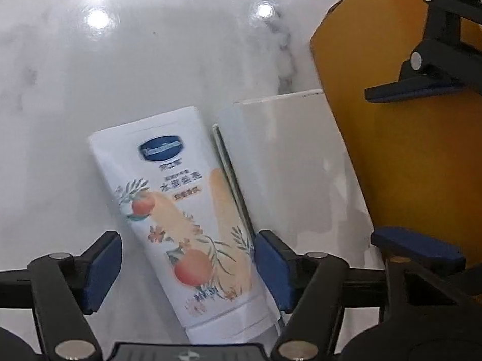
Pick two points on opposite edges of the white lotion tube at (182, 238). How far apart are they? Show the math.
Physical size ≈ 4.4 cm
Opposite edges: (145, 253), (240, 216)
Size in the image = √((240 − 145)² + (253 − 216)²) = 102 px
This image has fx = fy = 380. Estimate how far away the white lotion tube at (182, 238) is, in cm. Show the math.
Distance = focal length × physical size ÷ size in the image = 380 × 4.4 ÷ 102 = 16.4 cm
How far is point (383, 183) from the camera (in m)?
0.180
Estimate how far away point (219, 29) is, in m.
0.221
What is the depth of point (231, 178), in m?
0.176
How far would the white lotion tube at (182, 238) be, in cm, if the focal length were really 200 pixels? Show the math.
Distance = focal length × physical size ÷ size in the image = 200 × 4.4 ÷ 102 = 8.6 cm
